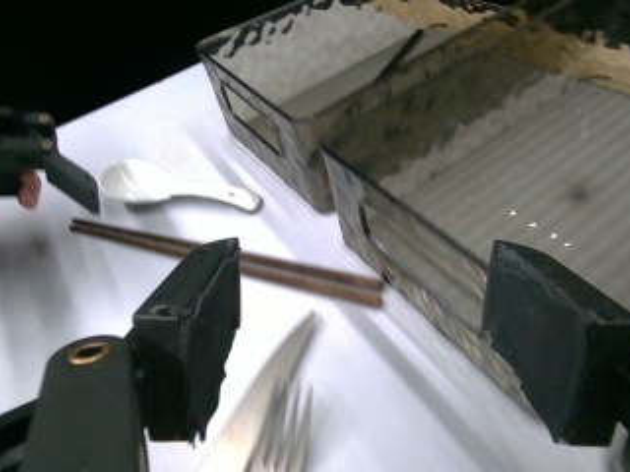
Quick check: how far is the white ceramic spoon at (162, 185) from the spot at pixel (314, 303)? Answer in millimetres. Around 167mm
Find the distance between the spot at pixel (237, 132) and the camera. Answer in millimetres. Around 357mm
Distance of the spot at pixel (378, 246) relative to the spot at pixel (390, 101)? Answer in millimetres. Around 89mm
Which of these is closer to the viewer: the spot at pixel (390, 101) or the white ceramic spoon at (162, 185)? The spot at pixel (390, 101)
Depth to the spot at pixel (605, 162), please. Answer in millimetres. Around 269mm
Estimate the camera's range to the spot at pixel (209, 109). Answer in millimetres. Around 420mm
